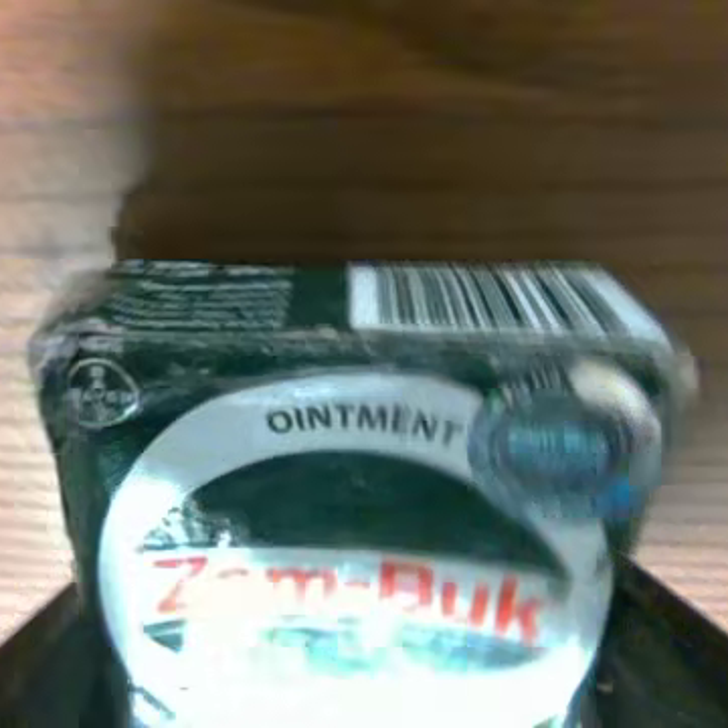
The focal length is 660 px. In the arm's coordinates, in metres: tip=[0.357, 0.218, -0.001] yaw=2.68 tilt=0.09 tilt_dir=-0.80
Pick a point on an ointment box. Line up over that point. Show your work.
Ointment box: pixel (358, 466)
Spot straight below the gripper: (336, 554)
Gap right in the image ≈ 0.004 m
Gap up in the image ≈ 0.037 m
Image right, in the arm's axes = (cos(yaw), sin(yaw)) = (cos(2.68), sin(2.68)) = (-0.895, 0.445)
Image up, in the arm's axes = (-sin(yaw), cos(yaw)) = (-0.445, -0.895)
Move = gap right × image right + gap up × image up = 0.004 × (-0.895, 0.445) + 0.037 × (-0.445, -0.895) = (-0.020, -0.031) m
New position = tip + move = (0.357, 0.218) + (-0.020, -0.031) = (0.337, 0.187) m
Length of the move = √((-0.020)² + (-0.031)²) = 0.037 m
Lined up already (within 0.02 m)? 0.037 ≥ 0.02, so no
